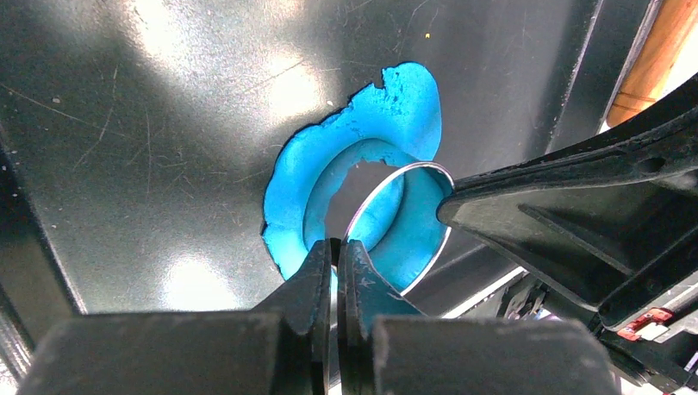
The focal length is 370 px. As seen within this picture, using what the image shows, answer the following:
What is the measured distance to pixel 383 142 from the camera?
0.163 meters

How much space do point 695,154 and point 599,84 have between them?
0.172 meters

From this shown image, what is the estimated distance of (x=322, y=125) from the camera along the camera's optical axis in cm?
14.6

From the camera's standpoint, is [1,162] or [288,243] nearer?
[1,162]

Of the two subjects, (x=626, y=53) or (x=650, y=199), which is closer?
(x=650, y=199)

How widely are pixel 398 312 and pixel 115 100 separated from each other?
9.1 cm

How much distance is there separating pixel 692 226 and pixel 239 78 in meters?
0.162

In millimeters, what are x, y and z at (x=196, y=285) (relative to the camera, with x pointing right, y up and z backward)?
(-60, -34, -143)

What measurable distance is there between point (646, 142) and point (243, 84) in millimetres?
146

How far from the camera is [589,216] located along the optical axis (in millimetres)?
144

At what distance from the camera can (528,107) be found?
228mm

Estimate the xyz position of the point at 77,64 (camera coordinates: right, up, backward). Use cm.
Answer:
(-6.7, 3.3, -8.9)

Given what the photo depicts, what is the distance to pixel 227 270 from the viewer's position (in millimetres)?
148

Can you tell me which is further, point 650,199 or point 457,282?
point 457,282

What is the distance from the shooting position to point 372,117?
0.156 m

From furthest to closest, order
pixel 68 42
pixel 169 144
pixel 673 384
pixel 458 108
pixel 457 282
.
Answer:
pixel 673 384 → pixel 457 282 → pixel 458 108 → pixel 169 144 → pixel 68 42

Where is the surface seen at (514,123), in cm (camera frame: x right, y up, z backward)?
(9.9, 4.5, -22.6)

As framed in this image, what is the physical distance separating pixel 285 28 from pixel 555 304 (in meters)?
0.421

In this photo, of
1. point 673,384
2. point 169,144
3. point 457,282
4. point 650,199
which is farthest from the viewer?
point 673,384

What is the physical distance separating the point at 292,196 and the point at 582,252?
0.121 m

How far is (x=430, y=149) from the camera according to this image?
0.190 m

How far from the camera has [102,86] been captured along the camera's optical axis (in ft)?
0.310

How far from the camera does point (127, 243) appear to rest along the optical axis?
118 mm
